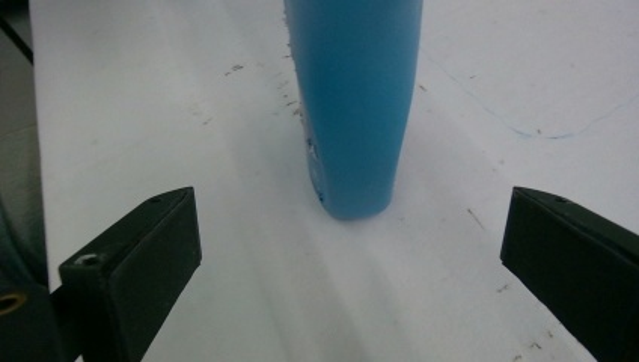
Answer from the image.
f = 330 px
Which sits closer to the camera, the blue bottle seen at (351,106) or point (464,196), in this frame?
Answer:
The blue bottle seen at (351,106) is closer.
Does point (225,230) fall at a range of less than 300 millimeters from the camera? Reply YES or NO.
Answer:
YES.
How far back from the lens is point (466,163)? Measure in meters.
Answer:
0.210 meters.
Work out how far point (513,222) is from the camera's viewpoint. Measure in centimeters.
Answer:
Estimated at 9.1 centimeters.
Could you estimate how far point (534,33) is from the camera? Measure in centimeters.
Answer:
I'd say 26.4 centimeters.
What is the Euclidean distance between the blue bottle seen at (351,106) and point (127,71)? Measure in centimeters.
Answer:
The distance is about 25.3 centimeters.
